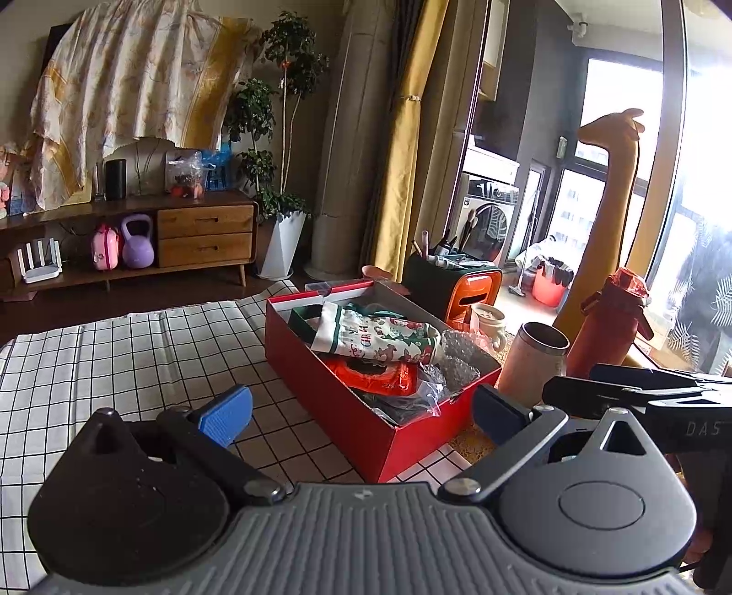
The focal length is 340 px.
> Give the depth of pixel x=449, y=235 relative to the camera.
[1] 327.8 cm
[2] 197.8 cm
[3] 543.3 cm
2
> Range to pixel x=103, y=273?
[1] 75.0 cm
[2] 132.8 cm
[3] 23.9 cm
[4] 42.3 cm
2
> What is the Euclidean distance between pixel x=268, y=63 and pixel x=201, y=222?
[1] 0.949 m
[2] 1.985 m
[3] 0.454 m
1
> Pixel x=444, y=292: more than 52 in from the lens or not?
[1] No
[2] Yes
1
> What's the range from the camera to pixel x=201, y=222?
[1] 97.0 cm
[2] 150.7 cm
2
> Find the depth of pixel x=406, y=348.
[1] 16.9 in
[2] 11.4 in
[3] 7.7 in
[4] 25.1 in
1
